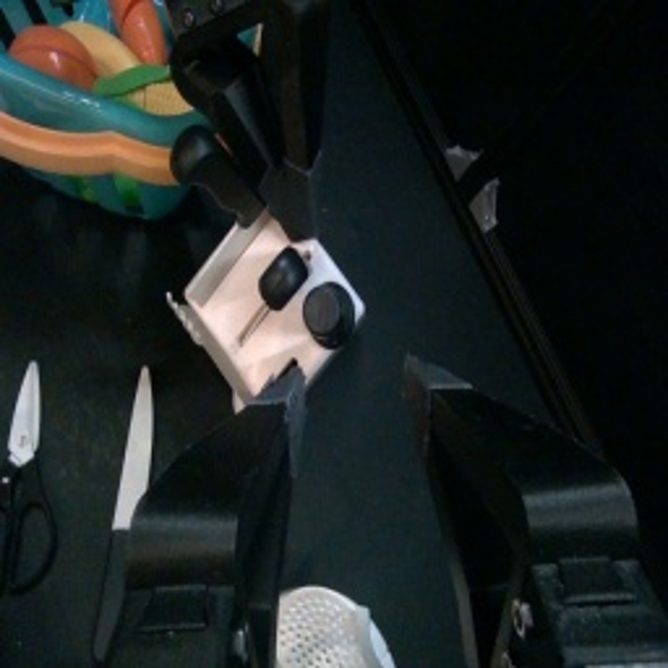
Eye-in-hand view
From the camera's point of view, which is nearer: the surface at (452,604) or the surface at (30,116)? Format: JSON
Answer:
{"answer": "surface at (30,116)"}
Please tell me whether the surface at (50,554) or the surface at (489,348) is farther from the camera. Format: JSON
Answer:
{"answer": "surface at (489,348)"}
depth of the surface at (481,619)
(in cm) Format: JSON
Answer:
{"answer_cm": 9.9}
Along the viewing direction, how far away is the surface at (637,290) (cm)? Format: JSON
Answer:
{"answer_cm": 31.7}
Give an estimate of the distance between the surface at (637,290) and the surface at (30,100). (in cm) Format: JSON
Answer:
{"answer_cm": 41.4}
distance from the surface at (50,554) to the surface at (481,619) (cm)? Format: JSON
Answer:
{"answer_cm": 26.4}
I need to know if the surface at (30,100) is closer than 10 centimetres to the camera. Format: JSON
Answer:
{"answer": false}
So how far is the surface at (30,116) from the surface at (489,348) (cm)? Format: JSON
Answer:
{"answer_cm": 36.7}
